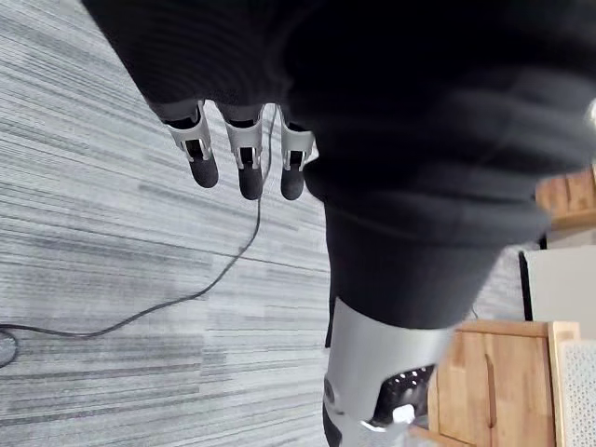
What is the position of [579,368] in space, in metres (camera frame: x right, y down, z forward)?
(0.686, 0.340, 0.695)

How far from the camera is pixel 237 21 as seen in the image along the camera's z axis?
56 millimetres

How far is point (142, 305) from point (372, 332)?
549 millimetres

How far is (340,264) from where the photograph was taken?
0.071 meters

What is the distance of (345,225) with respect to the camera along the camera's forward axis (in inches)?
2.48

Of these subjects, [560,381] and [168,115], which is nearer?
[168,115]

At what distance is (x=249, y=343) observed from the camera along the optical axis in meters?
0.634

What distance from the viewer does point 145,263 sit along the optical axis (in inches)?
20.54

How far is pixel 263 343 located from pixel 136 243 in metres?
0.347

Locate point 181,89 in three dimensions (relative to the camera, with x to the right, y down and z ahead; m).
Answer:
(-0.036, -0.041, 0.081)

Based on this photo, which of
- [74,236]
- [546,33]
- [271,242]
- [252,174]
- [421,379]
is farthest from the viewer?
[271,242]

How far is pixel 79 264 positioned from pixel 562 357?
109.9cm

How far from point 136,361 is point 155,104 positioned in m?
0.544

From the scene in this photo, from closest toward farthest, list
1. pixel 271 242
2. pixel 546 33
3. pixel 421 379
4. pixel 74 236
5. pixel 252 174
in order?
pixel 546 33 → pixel 421 379 → pixel 252 174 → pixel 74 236 → pixel 271 242

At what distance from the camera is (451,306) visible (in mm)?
72

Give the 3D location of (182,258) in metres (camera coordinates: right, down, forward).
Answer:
(-0.245, 0.052, 0.565)

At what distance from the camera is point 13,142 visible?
0.432 m

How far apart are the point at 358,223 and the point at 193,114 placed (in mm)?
83

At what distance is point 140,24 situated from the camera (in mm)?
61

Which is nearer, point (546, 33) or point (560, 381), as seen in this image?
point (546, 33)

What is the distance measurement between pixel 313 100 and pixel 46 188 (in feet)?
1.876

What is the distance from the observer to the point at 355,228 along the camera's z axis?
0.201ft
